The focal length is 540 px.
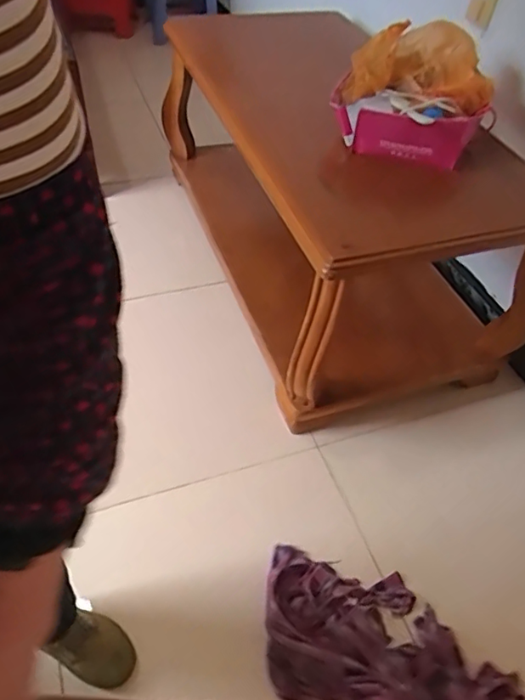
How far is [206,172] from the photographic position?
1969 mm

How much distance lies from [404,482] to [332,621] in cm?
71.8

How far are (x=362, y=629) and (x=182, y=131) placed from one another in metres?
1.543

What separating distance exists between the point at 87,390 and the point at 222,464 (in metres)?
0.932

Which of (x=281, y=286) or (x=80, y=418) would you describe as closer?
(x=80, y=418)

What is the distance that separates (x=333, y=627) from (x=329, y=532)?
19.1 centimetres

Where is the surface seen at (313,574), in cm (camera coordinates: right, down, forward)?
(9.8, 43.6, 105.3)

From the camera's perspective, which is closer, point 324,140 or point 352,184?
point 352,184

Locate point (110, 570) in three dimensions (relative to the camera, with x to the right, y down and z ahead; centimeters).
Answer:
(-30.7, 44.7, 109.9)

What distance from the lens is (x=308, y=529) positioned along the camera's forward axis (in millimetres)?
1129

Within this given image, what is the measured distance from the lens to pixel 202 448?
125.5cm

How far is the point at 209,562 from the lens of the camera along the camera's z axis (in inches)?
43.48

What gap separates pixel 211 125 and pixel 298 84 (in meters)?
0.316

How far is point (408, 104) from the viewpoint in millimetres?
1045

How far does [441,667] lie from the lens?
94.9 cm

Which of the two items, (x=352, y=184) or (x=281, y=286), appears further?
(x=281, y=286)

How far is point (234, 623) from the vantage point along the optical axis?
1.022 meters

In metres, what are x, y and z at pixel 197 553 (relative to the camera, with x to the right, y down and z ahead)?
(-0.134, 0.419, 1.119)

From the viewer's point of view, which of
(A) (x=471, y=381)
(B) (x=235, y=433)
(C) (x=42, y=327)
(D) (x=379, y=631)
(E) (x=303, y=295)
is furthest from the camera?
(E) (x=303, y=295)

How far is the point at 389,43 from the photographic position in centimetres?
109.6

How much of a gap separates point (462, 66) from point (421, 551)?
1.252 metres

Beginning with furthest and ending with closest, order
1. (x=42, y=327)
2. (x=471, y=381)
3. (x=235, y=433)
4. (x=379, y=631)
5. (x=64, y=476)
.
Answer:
(x=471, y=381) > (x=235, y=433) > (x=379, y=631) > (x=64, y=476) > (x=42, y=327)

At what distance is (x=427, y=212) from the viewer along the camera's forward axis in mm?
1061
